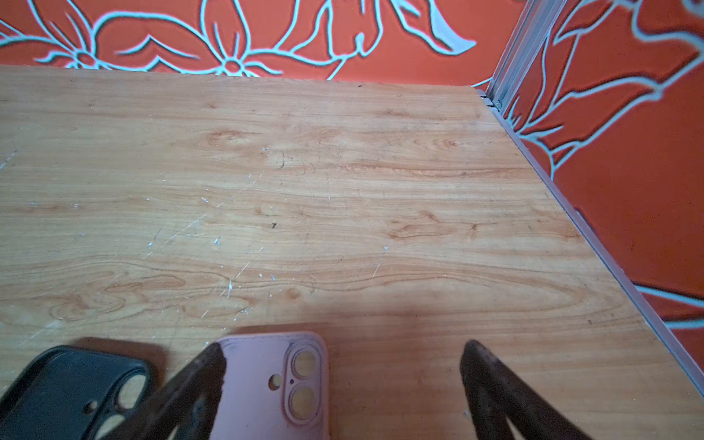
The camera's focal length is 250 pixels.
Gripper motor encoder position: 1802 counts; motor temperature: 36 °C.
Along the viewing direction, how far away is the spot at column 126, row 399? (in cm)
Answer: I'd estimate 13.8 cm.
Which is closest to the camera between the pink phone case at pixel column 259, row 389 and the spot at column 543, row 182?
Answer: I'd say the pink phone case at pixel column 259, row 389.
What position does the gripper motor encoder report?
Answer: The gripper motor encoder reports a position of 1802 counts.
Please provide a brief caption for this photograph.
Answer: Two phone cases on a wood-grain surface
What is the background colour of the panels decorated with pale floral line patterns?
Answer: The background of the panels is reddish-orange.
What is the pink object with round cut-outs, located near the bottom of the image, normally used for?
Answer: It is normally used to protect a mobile phone from scratches and impacts.
